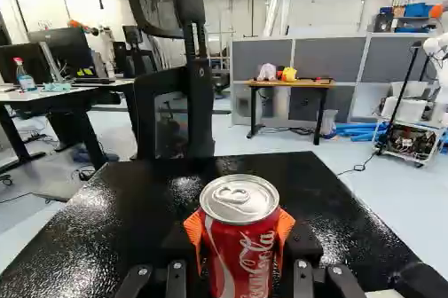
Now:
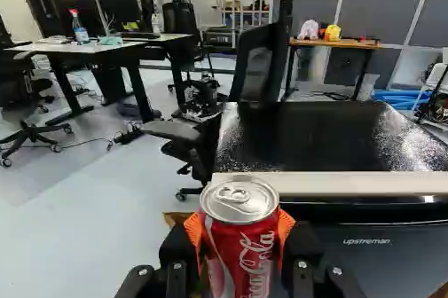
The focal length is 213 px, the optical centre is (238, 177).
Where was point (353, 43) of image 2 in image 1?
[309, 83]
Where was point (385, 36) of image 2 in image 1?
[338, 75]
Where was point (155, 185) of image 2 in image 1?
hidden
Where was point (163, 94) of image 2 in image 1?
[123, 136]
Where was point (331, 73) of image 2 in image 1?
[293, 110]
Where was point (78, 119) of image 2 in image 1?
[25, 168]
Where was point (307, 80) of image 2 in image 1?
[272, 117]
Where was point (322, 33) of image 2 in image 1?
[279, 74]
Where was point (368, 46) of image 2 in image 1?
[323, 85]
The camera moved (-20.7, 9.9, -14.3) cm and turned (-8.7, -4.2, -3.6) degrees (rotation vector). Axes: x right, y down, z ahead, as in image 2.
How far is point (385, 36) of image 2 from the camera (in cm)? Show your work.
Match in image 1: (338, 75)
Lens distortion: small
Corrected for the turn = (338, 75) rotated by (8.7, 4.2, 3.6) degrees = (376, 34)
Shift in x = 376 - 385 = -9 px, too small to triangulate
Depth by eye ~ 247.3 cm
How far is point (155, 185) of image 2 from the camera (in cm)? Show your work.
Match in image 1: hidden, so can't triangulate
Depth by eye ~ 153.1 cm
